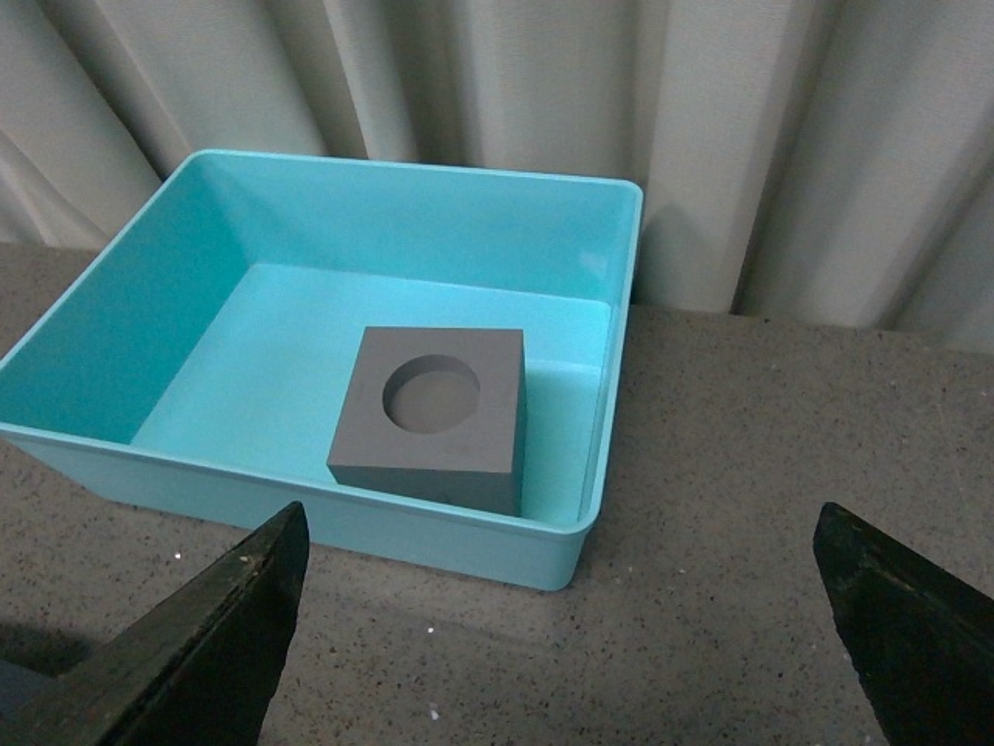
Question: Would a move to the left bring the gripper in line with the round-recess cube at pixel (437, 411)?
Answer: Yes.

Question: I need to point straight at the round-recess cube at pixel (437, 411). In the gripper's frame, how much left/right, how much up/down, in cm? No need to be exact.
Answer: 4 to the left and 10 down

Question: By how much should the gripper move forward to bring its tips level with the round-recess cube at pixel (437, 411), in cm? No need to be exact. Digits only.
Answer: 19

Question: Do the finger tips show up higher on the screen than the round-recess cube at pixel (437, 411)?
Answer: No.

